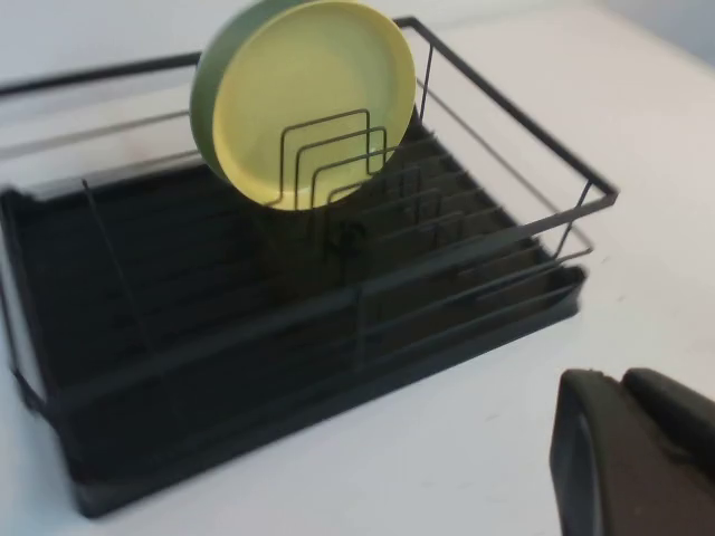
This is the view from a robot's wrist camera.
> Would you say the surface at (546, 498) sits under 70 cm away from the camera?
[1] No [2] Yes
[2]
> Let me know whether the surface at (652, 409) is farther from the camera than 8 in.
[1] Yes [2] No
[2]
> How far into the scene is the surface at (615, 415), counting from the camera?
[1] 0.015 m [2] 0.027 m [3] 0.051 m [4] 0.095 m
[4]
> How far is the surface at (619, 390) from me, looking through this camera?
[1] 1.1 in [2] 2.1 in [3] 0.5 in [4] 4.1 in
[4]
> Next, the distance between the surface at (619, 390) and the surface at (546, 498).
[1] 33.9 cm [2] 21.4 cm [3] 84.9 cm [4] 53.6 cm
[1]
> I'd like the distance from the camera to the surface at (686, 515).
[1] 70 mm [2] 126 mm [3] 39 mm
[1]
